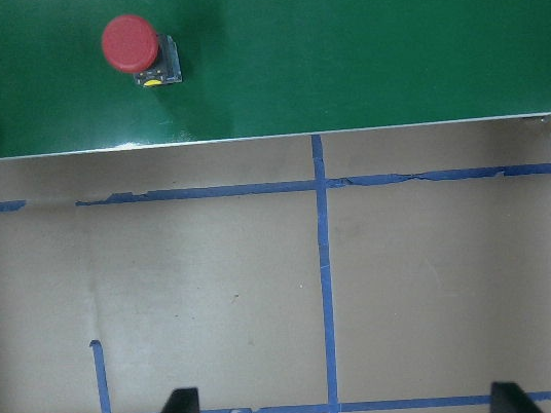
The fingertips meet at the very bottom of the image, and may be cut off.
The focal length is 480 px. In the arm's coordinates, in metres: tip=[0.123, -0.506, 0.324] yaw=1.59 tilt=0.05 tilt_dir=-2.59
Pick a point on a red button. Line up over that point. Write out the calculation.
Red button: at (130, 40)
Where the gripper would land: (326, 256)
Gap right in the picture ≈ -0.140 m
Gap up in the picture ≈ 0.178 m
Picture right, in the arm's axes = (cos(yaw), sin(yaw)) = (cos(1.59), sin(1.59)) = (-0.019, 1.000)
Picture up, in the arm's axes = (-sin(yaw), cos(yaw)) = (-1.000, -0.019)
Move = gap right × picture right + gap up × picture up = -0.140 × (-0.019, 1.000) + 0.178 × (-1.000, -0.019) = (-0.175, -0.143) m
Goal = tip + move = (0.123, -0.506) + (-0.175, -0.143) = (-0.052, -0.649) m
Length of the move = √((-0.175)² + (-0.143)²) = 0.226 m
Already lined up (within 0.02 m)? 0.226 ≥ 0.02, so no
